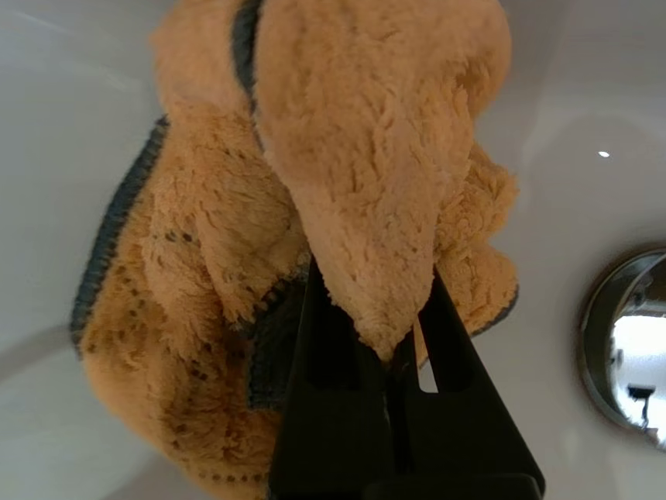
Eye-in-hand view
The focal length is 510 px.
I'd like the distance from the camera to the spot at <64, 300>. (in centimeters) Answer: Somewhere near 13.7 centimeters.
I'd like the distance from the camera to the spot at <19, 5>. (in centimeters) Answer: Somewhere near 13.2 centimeters.
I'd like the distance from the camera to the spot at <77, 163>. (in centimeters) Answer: Somewhere near 13.6 centimeters.
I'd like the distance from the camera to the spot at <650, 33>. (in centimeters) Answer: Somewhere near 16.0 centimeters.
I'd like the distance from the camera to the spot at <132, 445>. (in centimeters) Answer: Somewhere near 14.7 centimeters.
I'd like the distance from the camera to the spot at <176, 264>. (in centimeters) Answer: Somewhere near 11.7 centimeters.
